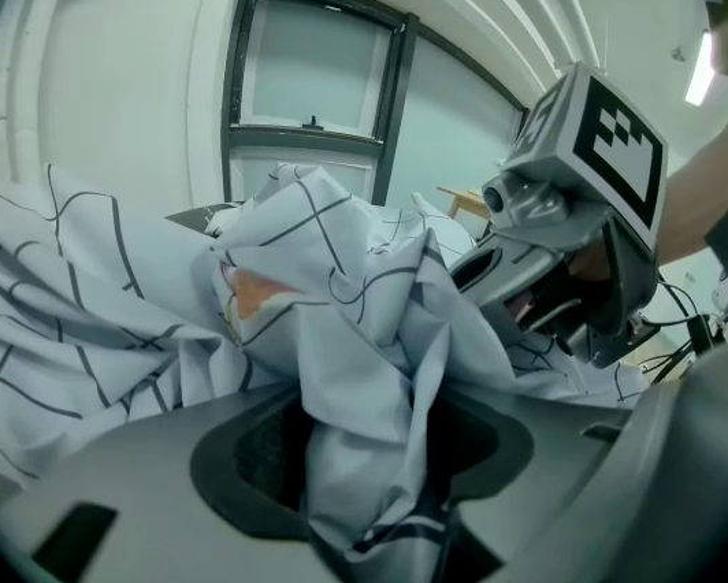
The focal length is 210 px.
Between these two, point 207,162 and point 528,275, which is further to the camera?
point 207,162

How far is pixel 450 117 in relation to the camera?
45.76 inches

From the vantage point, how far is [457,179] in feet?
5.121

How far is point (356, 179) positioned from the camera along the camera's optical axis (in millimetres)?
1189

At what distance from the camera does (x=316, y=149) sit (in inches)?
38.02

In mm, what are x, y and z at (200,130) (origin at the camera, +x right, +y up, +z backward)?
(-557, 532, -462)

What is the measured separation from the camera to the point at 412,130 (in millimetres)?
1121

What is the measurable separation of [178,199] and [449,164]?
1779 millimetres

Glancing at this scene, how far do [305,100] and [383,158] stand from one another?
1.820 feet

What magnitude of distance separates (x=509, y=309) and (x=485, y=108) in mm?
2152

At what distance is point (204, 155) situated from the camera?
52.0 centimetres

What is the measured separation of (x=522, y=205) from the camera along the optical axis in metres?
0.096

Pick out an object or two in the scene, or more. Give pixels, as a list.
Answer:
- window [311, 77]
- cloth [366, 459]

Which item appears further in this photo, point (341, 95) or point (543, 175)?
point (341, 95)

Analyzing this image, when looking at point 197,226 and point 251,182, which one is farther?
point 251,182

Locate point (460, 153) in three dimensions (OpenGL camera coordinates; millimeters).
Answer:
(811, 1126, -1408)

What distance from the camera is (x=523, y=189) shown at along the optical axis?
0.100 m

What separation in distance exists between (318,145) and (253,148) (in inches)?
13.23
